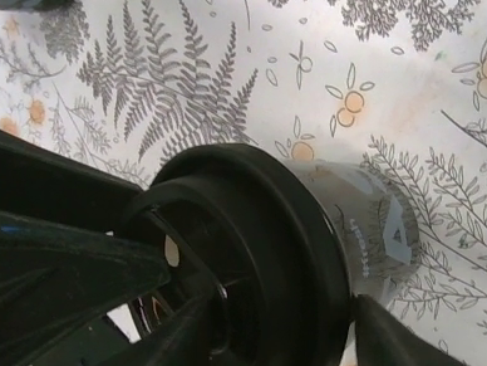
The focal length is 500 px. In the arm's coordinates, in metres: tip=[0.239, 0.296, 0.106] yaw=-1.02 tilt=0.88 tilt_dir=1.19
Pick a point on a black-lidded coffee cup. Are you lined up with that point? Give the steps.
Black-lidded coffee cup: at (285, 239)
Spot straight below the gripper: (283, 308)
Gap right in the picture ≈ 0.006 m
Gap up in the picture ≈ 0.023 m
Picture right, in the arm's axes = (cos(yaw), sin(yaw)) = (cos(-1.02), sin(-1.02)) = (0.523, -0.852)
Picture up, in the arm's axes = (-sin(yaw), cos(yaw)) = (0.852, 0.523)
Move = gap right × picture right + gap up × picture up = 0.006 × (0.523, -0.852) + 0.023 × (0.852, 0.523) = (0.023, 0.007) m
Target = tip + move = (0.239, 0.296) + (0.023, 0.007) = (0.262, 0.303) m
Length of the move = √(0.023² + 0.007²) = 0.024 m
Lined up (within 0.02 m)? 0.024 ≥ 0.02, so no
